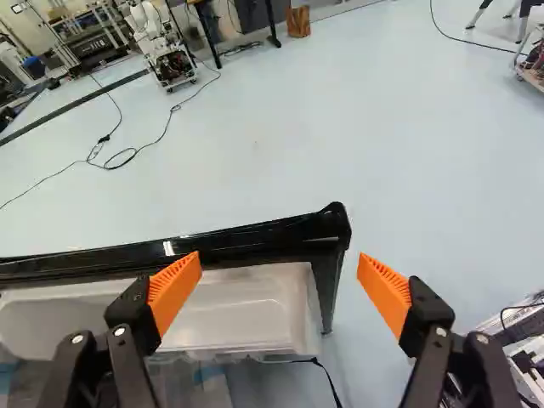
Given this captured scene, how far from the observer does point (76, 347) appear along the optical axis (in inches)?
3.65

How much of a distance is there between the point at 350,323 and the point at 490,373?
81.2cm

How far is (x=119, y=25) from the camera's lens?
12.972 ft

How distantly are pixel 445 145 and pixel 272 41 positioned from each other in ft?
9.87

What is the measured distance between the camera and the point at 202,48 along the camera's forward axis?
2895 millimetres

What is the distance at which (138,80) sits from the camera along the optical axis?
316.0 cm

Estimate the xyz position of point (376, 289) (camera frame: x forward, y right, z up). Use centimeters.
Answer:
(15.0, 7.2, -5.7)

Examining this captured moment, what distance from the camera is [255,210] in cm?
120.3

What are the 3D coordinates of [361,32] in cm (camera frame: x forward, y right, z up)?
(258.6, 105.7, 234.5)

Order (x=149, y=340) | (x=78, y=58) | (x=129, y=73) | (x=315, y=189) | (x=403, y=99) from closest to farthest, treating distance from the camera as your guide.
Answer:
(x=149, y=340) < (x=315, y=189) < (x=403, y=99) < (x=129, y=73) < (x=78, y=58)

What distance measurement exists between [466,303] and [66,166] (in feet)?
10.55

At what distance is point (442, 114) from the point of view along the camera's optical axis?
1.40 m

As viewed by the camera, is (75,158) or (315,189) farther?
(75,158)

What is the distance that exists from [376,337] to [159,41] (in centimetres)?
336.1

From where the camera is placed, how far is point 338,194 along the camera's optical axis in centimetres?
115.9

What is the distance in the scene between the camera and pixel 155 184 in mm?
1537

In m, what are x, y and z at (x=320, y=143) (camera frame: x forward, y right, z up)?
(1.450, 0.284, 0.499)

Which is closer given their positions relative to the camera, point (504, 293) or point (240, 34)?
point (504, 293)

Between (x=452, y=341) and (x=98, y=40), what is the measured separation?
6582mm

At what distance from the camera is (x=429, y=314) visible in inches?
4.35

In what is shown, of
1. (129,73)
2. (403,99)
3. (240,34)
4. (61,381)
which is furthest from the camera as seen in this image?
(129,73)

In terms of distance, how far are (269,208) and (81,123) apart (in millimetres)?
3114
